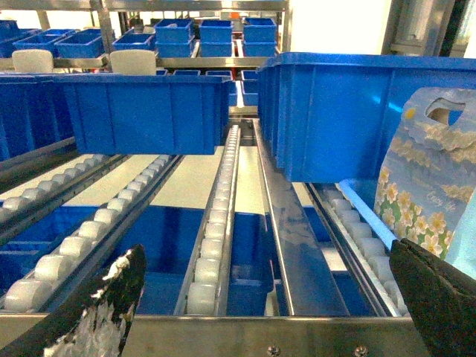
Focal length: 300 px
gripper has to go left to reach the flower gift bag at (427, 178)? no
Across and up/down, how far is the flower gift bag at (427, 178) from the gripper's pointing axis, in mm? right: 150 millimeters and down: 56 millimeters
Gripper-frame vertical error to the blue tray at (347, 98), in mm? down: 30 millimeters
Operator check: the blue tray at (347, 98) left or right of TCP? right
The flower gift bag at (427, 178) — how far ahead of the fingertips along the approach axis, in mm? approximately 146 millimeters
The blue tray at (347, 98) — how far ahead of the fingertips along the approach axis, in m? approximately 0.312 meters
